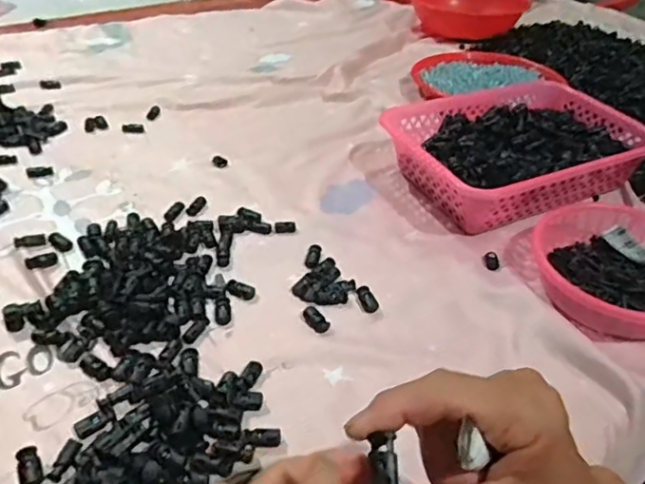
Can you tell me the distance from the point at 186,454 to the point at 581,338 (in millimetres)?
324

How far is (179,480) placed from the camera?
1.291ft

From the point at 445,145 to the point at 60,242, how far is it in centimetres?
42.6

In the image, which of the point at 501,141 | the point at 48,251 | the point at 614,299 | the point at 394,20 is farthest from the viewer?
the point at 394,20

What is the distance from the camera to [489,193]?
0.550m

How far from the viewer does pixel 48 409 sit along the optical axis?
44.7 cm

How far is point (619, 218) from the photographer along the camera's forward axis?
0.571m

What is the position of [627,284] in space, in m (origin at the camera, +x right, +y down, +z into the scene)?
(0.298, 0.042, 0.521)

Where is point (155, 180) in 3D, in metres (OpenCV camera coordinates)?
(-0.194, -0.073, 0.686)

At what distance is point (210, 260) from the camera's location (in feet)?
1.869

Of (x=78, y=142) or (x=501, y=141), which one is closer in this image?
(x=501, y=141)

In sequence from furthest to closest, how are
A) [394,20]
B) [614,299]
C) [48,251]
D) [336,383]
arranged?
1. [394,20]
2. [48,251]
3. [614,299]
4. [336,383]

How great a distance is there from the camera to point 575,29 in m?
0.953

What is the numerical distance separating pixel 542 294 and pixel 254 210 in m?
0.318

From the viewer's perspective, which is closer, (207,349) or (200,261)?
(207,349)

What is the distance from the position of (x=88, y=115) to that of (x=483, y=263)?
0.573 meters

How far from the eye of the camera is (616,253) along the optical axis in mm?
548

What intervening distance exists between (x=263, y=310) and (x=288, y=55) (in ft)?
1.830

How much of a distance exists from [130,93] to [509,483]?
783 mm

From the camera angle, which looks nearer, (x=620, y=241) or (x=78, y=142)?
(x=620, y=241)

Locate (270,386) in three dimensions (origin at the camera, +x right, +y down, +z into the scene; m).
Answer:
(-0.040, 0.114, 0.459)

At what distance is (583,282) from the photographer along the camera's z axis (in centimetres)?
53.2

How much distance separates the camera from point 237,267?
569 mm
